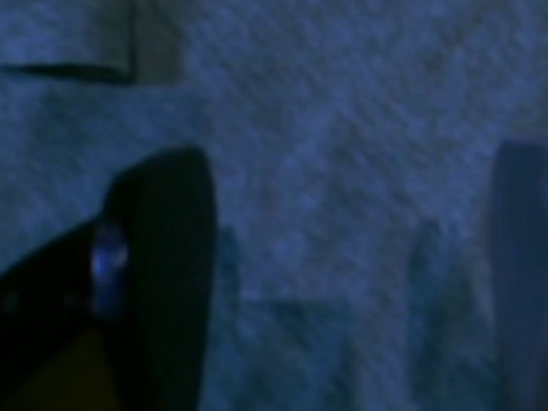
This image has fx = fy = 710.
[request] How far is the surface at <404, 348> from where the picture was taken?
[reply] 195 mm
[request] What's the z-distance of the surface at <230, 164> from the camera?
[reply] 205 mm
[request] Let me know the depth of the surface at <30, 96>.
[reply] 211 mm
[request] what is distance of the surface at <63, 219> to the camera
[reply] 208 mm
[request] The surface at <404, 84> is how far from the camera?
[reply] 203 mm
[request] Find the depth of the surface at <424, 208>.
[reply] 198 mm
